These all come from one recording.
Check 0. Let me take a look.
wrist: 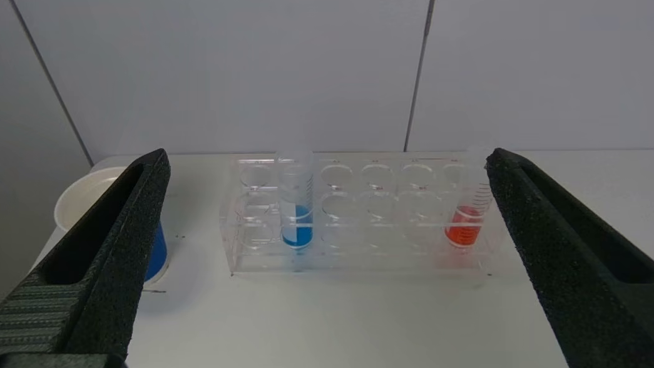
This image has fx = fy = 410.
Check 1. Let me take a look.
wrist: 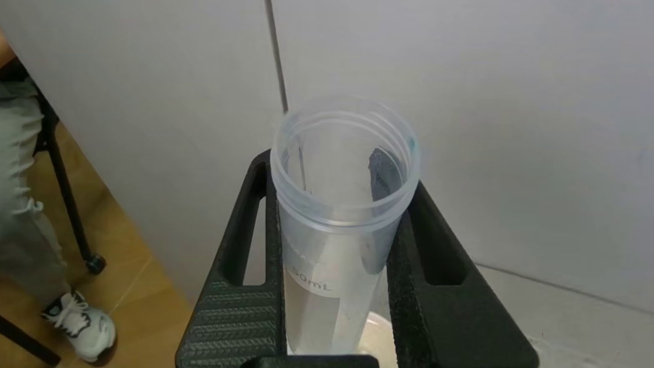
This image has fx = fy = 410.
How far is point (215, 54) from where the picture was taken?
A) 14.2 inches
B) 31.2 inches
A) 14.2 inches
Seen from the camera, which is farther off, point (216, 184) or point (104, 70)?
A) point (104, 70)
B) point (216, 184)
B) point (216, 184)
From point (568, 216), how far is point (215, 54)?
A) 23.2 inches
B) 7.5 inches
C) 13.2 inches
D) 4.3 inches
C) 13.2 inches
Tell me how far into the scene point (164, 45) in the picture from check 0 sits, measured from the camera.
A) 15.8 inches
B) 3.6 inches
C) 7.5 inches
A) 15.8 inches
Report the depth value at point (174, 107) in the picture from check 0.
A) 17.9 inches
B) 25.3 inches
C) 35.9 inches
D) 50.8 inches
A) 17.9 inches
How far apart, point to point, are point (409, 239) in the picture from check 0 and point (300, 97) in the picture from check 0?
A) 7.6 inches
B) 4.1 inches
A) 7.6 inches
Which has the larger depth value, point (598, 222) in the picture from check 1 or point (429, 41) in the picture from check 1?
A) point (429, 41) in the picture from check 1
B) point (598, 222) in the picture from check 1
B) point (598, 222) in the picture from check 1
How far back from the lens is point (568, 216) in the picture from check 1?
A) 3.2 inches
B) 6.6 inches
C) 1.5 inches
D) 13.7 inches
D) 13.7 inches
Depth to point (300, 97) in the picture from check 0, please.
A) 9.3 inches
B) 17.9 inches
B) 17.9 inches
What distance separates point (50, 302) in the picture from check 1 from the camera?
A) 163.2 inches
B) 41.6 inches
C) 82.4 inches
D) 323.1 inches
B) 41.6 inches
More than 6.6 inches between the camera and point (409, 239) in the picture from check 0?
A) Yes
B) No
A) Yes
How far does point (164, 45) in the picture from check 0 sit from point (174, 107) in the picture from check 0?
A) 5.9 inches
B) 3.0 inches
B) 3.0 inches
